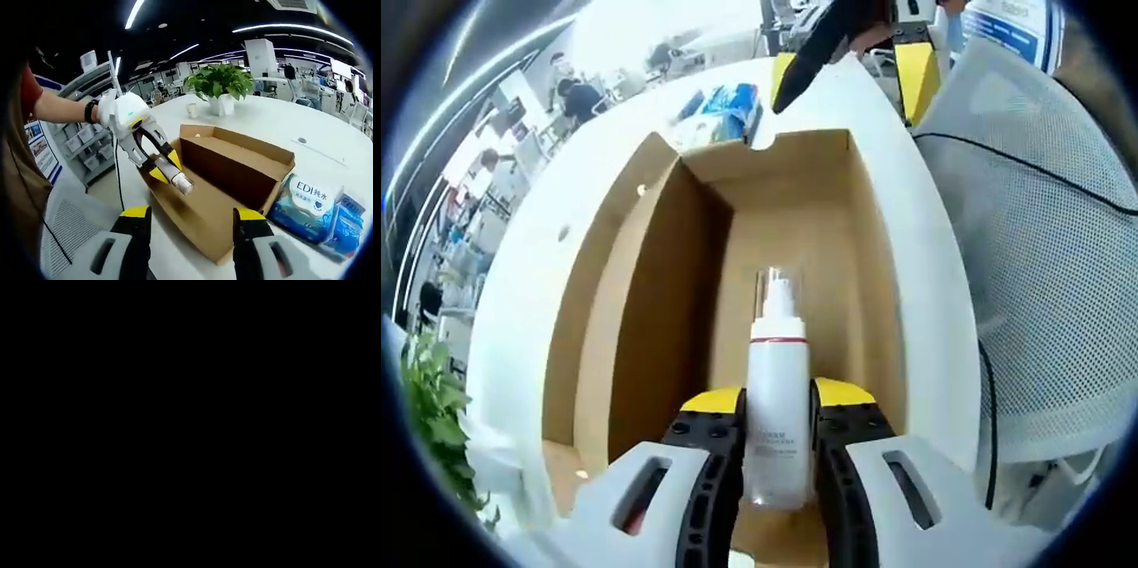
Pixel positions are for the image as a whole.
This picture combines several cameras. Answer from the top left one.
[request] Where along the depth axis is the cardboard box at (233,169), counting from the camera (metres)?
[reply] 0.236 metres
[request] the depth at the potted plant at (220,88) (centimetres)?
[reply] 49.6 centimetres
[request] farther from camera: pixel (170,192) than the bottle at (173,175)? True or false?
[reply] true
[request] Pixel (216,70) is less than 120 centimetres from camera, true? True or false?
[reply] true
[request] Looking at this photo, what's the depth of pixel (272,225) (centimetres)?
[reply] 16.7 centimetres
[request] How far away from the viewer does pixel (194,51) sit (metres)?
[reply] 4.489 metres
